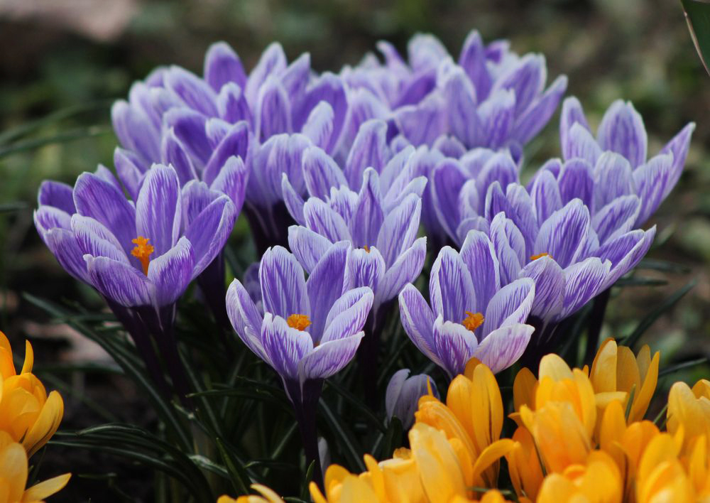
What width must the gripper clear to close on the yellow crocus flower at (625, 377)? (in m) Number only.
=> 0.025
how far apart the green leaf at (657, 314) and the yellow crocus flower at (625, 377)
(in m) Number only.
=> 0.107
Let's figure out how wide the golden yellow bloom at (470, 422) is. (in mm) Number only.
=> 25
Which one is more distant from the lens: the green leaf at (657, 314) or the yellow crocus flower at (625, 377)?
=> green leaf
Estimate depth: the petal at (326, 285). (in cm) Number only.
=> 41.0
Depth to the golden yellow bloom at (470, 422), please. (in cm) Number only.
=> 38.3
